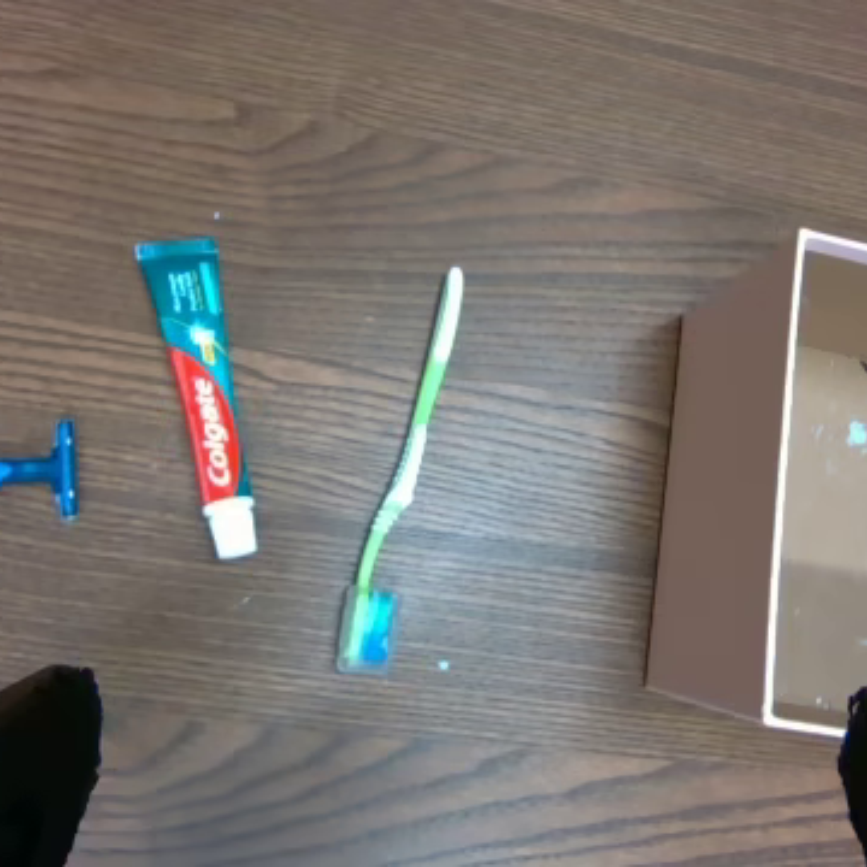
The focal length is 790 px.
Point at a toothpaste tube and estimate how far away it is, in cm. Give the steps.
Pixel: (179, 263)
Opposite edges: (174, 241), (227, 557)
Size in the image = √((227 - 174)² + (557 - 241)²) = 320 px
Physical size ≈ 14.4 cm
Depth = focal length · physical size / size in the image = 790 · 14.4 / 320 = 35.5 cm
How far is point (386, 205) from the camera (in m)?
0.38
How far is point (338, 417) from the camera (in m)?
0.36
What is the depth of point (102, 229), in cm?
35.4
